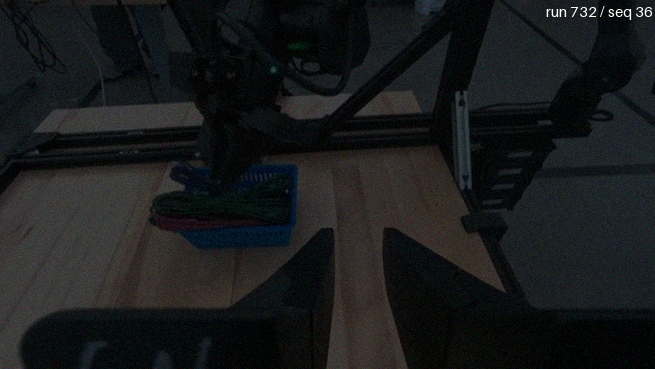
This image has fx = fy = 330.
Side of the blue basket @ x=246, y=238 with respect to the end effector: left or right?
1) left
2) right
1
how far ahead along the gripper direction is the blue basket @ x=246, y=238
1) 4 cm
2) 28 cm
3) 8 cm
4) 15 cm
2
